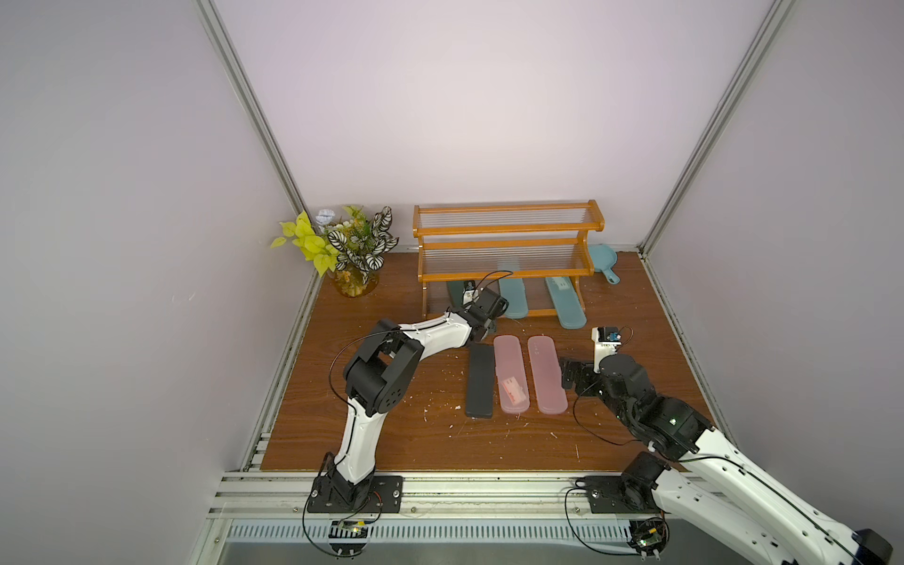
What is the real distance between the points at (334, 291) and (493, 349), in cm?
55.3
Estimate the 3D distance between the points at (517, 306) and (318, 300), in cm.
63.7
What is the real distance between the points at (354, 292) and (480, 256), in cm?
43.6
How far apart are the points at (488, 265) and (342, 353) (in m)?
0.534
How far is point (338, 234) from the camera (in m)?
0.890
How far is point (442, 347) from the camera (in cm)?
64.6
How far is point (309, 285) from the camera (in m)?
1.205
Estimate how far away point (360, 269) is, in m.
0.911
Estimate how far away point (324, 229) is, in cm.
95.4
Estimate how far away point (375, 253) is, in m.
0.929
